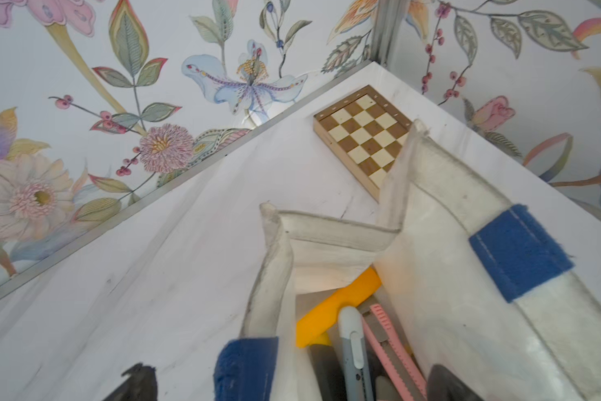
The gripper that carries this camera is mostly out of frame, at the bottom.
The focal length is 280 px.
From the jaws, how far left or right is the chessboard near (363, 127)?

right by 0.113 m

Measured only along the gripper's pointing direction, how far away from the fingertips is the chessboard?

0.397 m

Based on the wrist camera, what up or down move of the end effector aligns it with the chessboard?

up by 0.021 m

